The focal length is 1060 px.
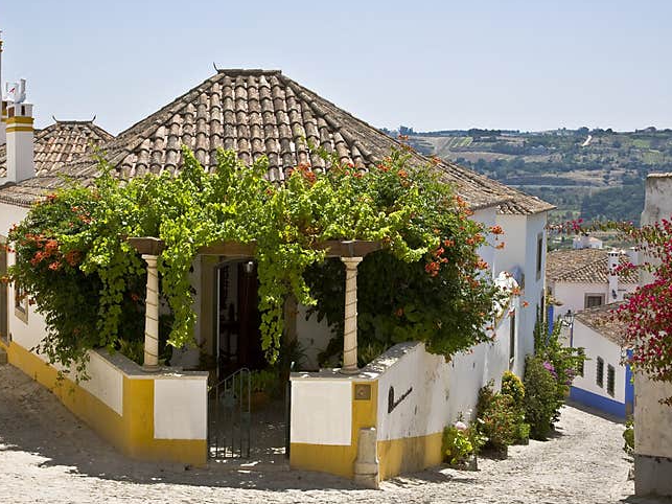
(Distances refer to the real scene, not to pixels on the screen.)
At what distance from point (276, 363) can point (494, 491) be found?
408 cm

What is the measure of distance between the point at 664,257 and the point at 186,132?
7.88 m

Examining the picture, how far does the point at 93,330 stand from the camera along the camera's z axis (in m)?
12.8

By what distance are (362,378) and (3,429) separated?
4895 millimetres

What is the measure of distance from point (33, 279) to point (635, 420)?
24.0ft

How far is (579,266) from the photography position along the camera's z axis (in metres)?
53.5

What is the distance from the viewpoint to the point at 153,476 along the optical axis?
1090 centimetres

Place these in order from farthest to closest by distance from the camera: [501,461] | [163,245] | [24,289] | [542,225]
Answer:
[542,225] > [501,461] > [24,289] > [163,245]

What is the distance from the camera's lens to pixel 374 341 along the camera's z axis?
13.2 m

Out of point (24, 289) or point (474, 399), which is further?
point (474, 399)

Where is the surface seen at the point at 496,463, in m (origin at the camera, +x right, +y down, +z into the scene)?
(2.47, 3.25, 16.22)

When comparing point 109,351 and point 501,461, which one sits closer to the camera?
point 109,351

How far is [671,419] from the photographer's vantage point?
1147 centimetres

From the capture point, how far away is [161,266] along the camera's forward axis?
1157 cm

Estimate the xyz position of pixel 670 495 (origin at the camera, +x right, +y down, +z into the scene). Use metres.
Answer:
(3.61, 2.62, 11.40)

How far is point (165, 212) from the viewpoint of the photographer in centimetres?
1179

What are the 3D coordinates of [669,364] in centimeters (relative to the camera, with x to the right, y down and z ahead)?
(338, 114, 1073)

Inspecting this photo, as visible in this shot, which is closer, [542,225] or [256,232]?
[256,232]

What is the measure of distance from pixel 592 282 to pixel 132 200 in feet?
137

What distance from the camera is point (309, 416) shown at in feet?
37.1

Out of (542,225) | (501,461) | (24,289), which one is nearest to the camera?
(24,289)

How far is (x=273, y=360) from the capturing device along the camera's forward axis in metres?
11.6

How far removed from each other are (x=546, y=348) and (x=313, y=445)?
17.7 metres
